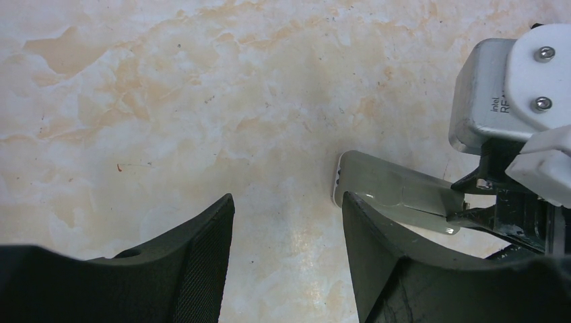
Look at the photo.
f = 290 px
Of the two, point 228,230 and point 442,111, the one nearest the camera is point 228,230.
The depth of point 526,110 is 10 cm.
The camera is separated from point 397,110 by 28 cm.
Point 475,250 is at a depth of 30 cm.
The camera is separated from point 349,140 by 26 cm.
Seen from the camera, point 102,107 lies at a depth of 19 cm.
